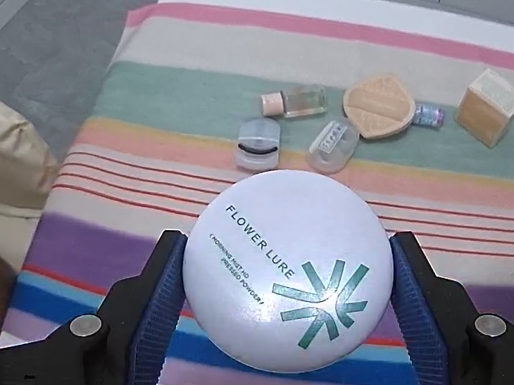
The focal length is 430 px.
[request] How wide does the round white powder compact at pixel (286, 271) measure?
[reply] Looks like 5.5 cm.
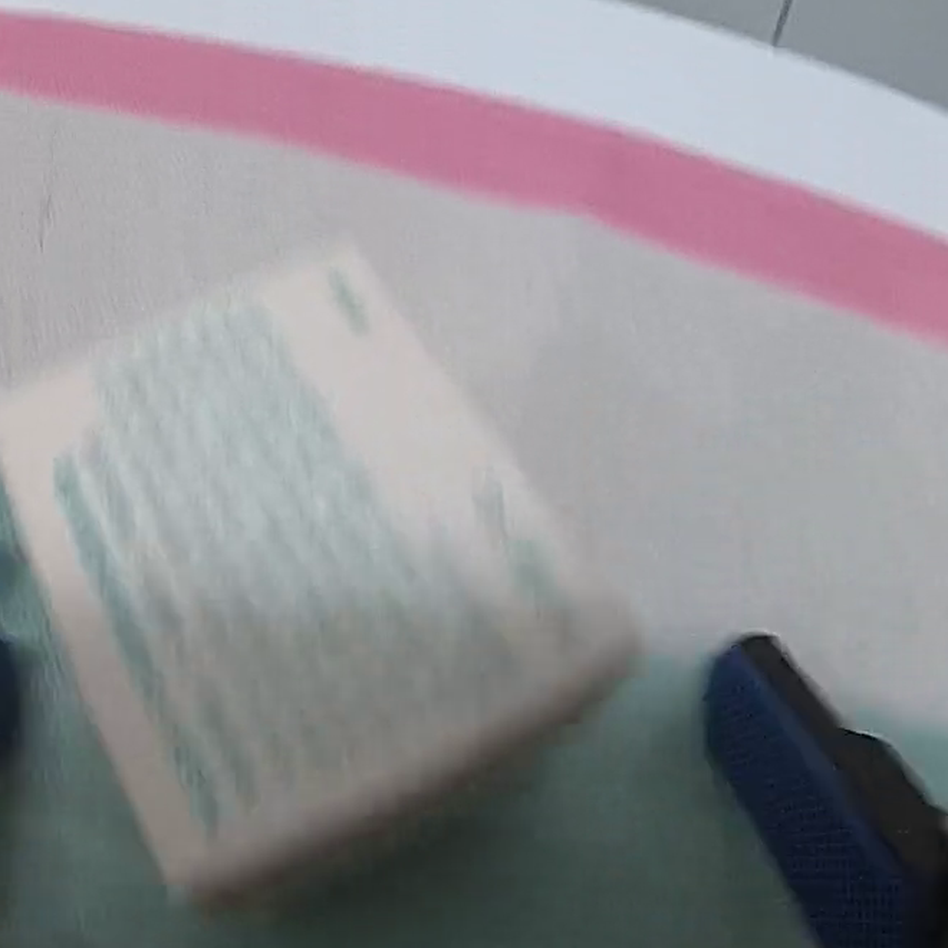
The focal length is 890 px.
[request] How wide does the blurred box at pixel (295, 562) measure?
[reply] Looks like 4.0 cm.
